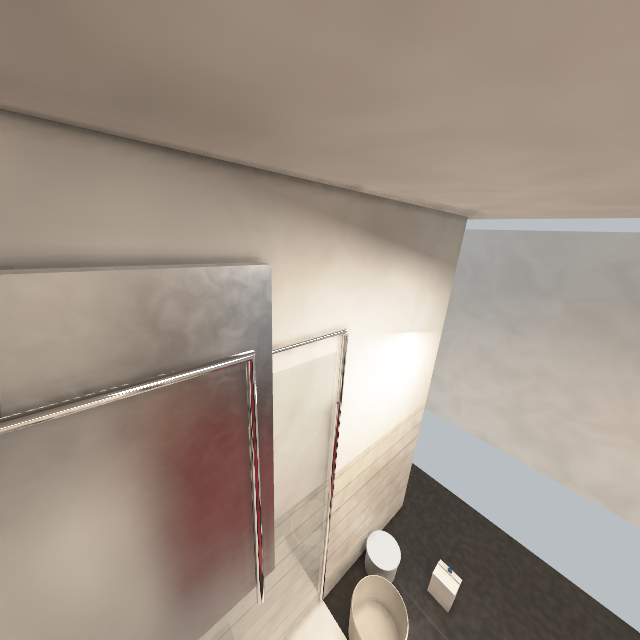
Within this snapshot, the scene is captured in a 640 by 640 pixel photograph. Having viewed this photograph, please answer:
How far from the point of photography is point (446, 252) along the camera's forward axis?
156.7cm

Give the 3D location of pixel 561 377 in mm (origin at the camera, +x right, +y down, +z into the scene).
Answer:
(2590, 617, 2659)

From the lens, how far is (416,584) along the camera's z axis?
6.345 feet

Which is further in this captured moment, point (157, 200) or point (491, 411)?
point (491, 411)

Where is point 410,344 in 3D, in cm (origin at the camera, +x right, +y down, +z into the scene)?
(58.3, 15.8, 159.7)

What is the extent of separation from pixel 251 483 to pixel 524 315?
10.720 feet

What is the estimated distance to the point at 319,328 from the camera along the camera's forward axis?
1.008 m

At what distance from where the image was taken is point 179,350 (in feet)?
1.994

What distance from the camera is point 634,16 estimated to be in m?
0.182

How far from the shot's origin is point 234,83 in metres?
0.292

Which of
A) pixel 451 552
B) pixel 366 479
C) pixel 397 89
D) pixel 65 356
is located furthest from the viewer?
pixel 451 552

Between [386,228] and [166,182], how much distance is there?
0.854 meters

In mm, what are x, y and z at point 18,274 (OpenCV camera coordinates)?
(-497, -75, 408)

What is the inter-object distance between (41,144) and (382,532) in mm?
2831

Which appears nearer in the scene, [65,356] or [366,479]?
[65,356]

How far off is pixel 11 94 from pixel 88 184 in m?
0.143

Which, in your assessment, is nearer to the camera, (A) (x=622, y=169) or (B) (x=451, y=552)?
(A) (x=622, y=169)

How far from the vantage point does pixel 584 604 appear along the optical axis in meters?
1.875

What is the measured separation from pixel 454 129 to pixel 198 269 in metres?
0.561

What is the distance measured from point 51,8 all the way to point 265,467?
1.082 meters

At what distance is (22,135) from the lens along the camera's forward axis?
41.5cm

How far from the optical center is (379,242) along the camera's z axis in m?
1.105

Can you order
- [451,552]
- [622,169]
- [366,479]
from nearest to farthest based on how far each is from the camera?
[622,169] < [366,479] < [451,552]
